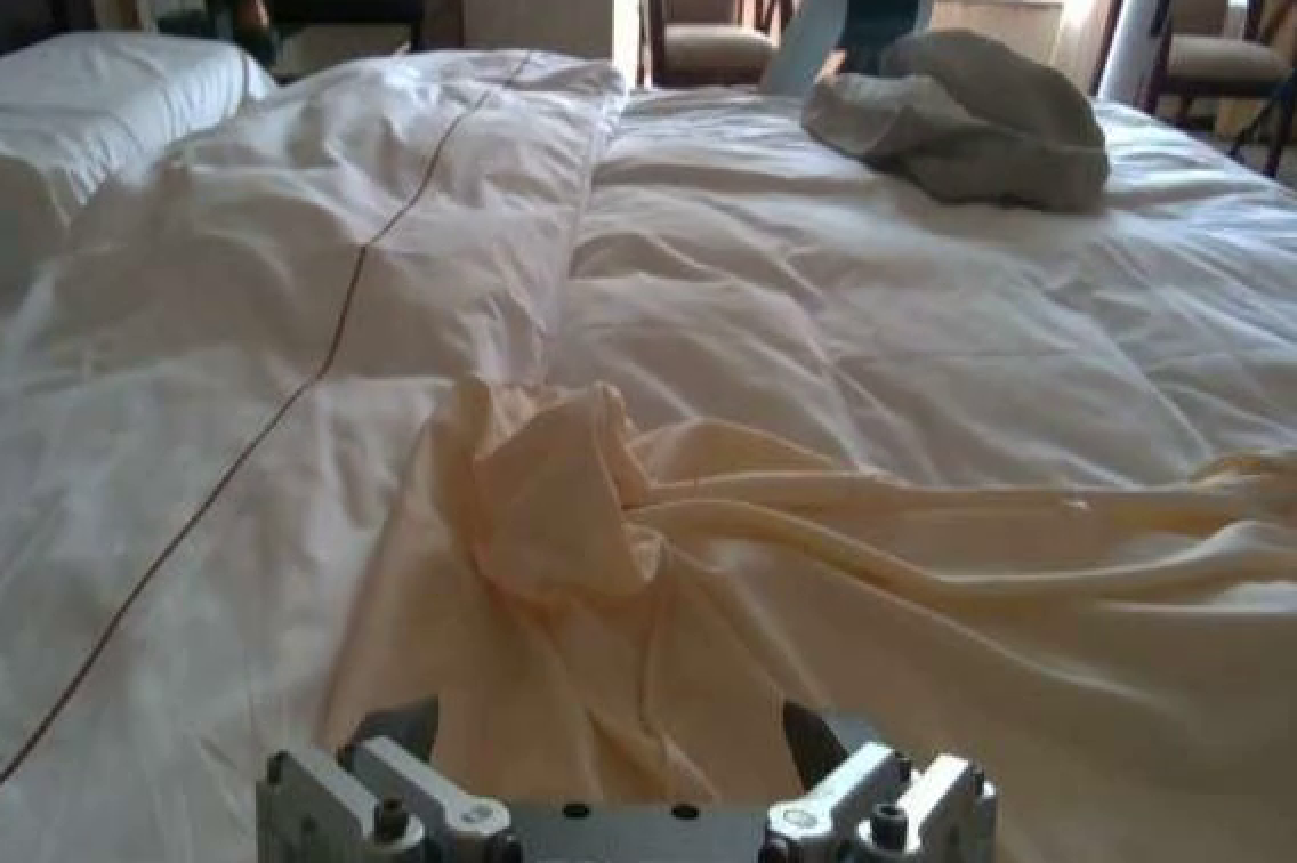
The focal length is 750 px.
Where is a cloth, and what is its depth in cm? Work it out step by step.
Pixel: (964, 117)
Edges: (881, 78), (1104, 184)
Size in the image = sqrt((1104 - 881)^2 + (184 - 78)^2) = 247 px
Physical size: about 37.1 cm
Depth = focal length * physical size / size in the image = 750 * 37.1 / 247 = 112.7 cm
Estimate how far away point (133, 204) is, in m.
0.754
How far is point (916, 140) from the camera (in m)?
1.106
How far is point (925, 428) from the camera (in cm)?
61.6
